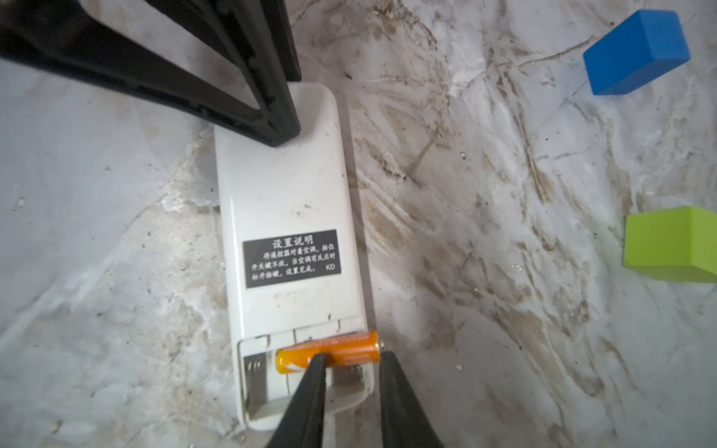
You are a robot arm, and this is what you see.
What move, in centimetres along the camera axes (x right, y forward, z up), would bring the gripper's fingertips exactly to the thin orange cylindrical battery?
[0.1, -0.2, 0.7]
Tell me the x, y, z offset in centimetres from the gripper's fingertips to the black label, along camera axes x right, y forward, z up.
[-2.3, 0.5, 3.7]
